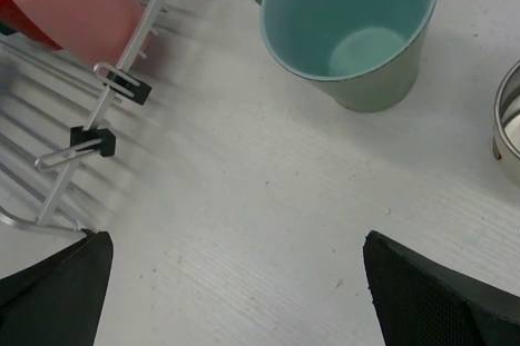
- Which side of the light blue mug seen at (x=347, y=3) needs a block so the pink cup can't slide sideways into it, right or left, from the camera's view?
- left
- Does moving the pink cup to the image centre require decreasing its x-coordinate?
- no
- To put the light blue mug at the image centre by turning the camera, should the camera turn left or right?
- right
